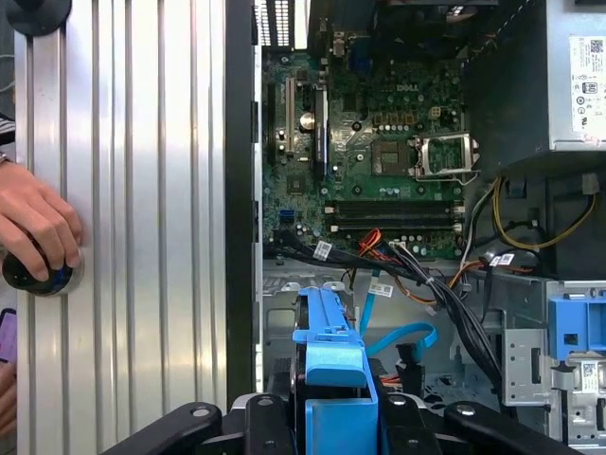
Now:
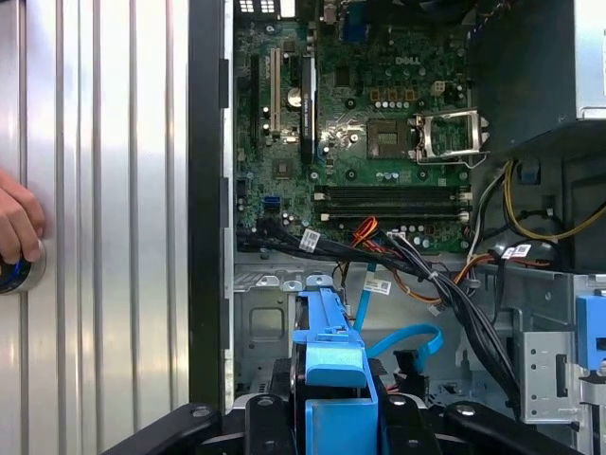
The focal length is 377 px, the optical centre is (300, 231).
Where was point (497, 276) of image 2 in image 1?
[486, 281]
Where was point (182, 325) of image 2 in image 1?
[206, 324]
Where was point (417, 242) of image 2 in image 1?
[415, 250]
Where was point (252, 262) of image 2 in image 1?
[269, 267]
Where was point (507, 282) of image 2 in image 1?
[494, 287]
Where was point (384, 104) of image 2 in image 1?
[387, 127]
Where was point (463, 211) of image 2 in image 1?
[457, 223]
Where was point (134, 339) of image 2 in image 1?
[163, 337]
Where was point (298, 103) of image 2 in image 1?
[310, 127]
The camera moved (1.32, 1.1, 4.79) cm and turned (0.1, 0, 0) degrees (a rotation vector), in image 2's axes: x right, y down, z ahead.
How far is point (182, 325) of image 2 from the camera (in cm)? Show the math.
Match in image 1: (206, 324)
Lens distortion: small
With the camera's turn undone = (206, 324) rotated by (-0.1, 0, 0) degrees = (206, 325)
Shift in x = 206 - 182 = 24 px
Pixels from centre = 206 - 300 = -94 px
Depth = (focal length * move right - pixels from centre * move ahead) / shift = (377 * 1.32 - (-94) * 4.79) / 24 = (497.64 - (-450.26)) / 24 = 947.9 / 24 = 39.5 cm
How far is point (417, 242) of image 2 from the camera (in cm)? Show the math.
Match in image 1: (415, 250)
Lens distortion: small
With the camera's turn undone = (415, 250) rotated by (-0.1, 0, 0) degrees = (415, 251)
Shift in y = 251 - 242 = 9 px, too small to triangulate
Depth by eye ≈ 38.2 cm
